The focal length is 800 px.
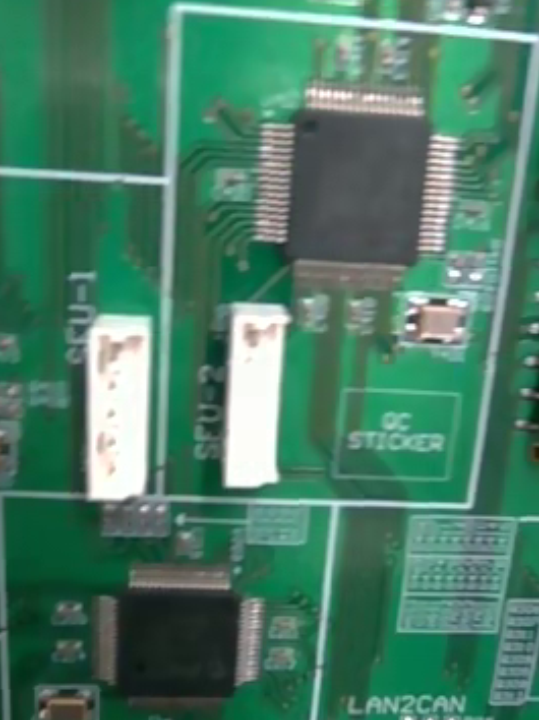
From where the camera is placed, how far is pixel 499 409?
0.063m

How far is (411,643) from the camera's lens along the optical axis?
6.7 cm

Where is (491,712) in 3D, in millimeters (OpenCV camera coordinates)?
(20, 32, 69)

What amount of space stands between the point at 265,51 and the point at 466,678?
53mm

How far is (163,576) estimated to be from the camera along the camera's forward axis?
0.063 m

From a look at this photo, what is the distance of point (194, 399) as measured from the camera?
60 mm

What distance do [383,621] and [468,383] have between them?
0.021 meters

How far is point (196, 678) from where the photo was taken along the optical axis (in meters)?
0.064

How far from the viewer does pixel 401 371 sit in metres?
0.061

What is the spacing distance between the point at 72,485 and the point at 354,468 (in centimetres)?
2.2

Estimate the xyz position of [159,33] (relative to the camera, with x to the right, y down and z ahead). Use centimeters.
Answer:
(-0.7, -2.2, 5.5)

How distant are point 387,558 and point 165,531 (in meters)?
0.018

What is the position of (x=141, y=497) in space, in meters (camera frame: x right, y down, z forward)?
(-0.010, 0.011, 0.062)

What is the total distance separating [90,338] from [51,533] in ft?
0.057

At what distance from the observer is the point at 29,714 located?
0.213 ft

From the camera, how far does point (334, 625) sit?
6.6cm

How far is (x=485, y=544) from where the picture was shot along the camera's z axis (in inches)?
2.57
